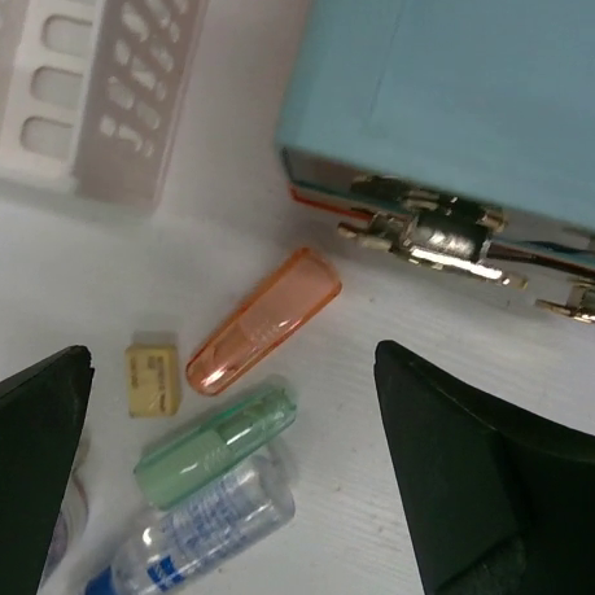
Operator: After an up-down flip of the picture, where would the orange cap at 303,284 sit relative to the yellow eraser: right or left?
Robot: right
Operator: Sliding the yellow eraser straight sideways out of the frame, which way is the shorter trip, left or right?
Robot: left
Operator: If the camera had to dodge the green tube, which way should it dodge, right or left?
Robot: right
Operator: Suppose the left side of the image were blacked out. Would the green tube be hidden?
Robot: yes
